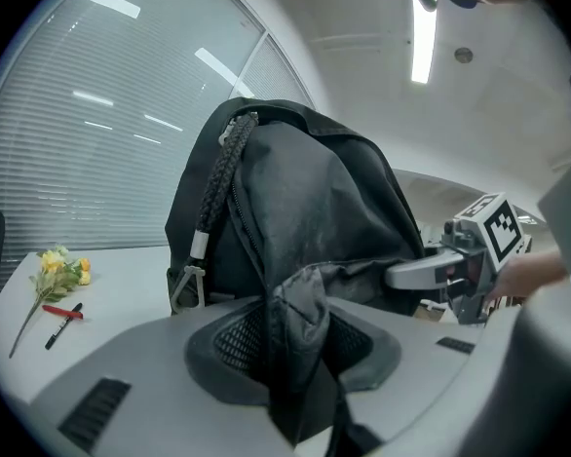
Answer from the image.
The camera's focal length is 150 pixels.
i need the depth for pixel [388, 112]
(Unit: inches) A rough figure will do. It's about 74 inches away.
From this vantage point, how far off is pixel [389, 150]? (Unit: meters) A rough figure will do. Roughly 1.97 meters.
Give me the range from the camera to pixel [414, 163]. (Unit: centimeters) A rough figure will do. It's roughly 178 centimeters from the lens.
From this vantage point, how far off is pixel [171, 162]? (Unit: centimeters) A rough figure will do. Around 55 centimeters.
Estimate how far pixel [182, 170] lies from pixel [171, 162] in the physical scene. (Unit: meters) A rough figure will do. approx 0.07 meters
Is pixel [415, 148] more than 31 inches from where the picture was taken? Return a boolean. True
